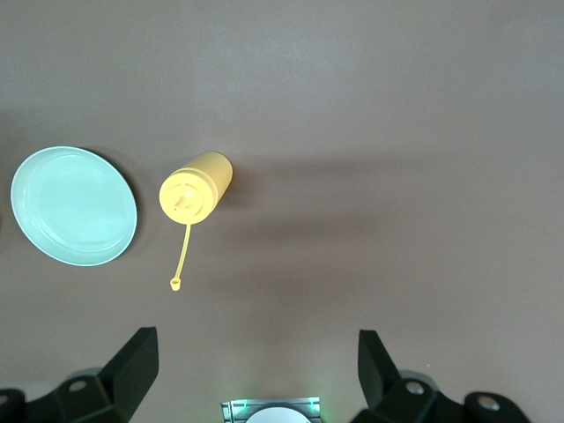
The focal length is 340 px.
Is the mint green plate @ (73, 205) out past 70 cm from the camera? no
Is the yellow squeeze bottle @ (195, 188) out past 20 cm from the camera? yes
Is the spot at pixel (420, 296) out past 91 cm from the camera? no
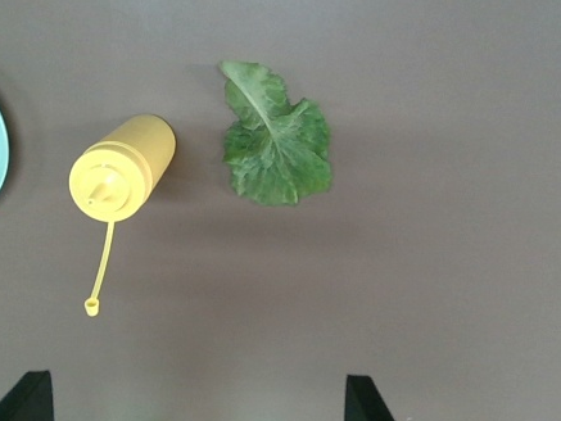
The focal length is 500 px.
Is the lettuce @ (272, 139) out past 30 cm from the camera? yes
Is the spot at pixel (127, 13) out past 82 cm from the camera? no
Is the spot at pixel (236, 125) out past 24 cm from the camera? yes
